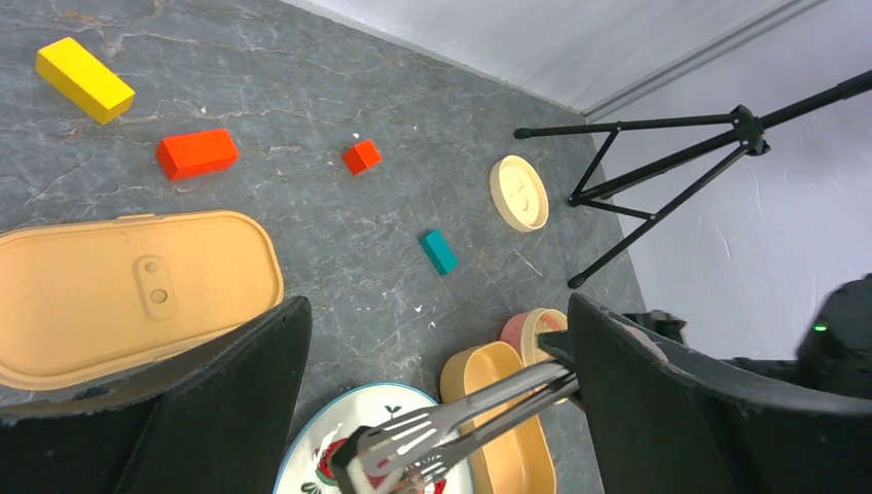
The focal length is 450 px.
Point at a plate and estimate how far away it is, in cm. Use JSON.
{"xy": [376, 401], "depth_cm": 40.0}
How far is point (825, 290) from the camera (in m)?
0.734
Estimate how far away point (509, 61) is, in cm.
73.8
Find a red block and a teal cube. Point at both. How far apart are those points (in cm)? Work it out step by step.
Red block: pixel (197, 153), depth ≈ 34.2 cm
Teal cube: pixel (434, 244), depth ≈ 51.0 cm
Gap in the image plane ≈ 19.3 cm
Depth gap = 51.0 - 34.2 = 16.8 cm
Total distance = sqrt(gap in the image plane^2 + depth gap^2) = sqrt(19.3^2 + 16.8^2) = 25.6 cm
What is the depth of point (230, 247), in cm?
35.6
